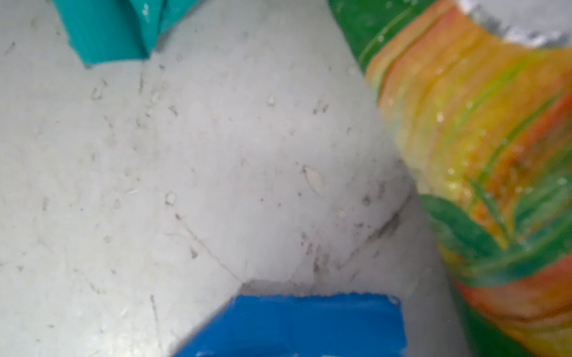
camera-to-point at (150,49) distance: 0.093 m.
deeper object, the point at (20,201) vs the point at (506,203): The point at (20,201).
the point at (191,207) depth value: 0.100 m.
